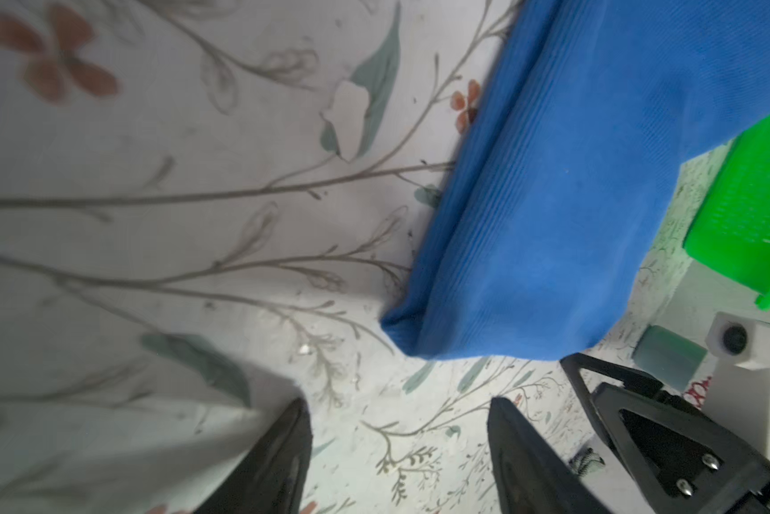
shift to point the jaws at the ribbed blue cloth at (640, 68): 91 mm right, 92 mm up
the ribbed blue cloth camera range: 112 mm
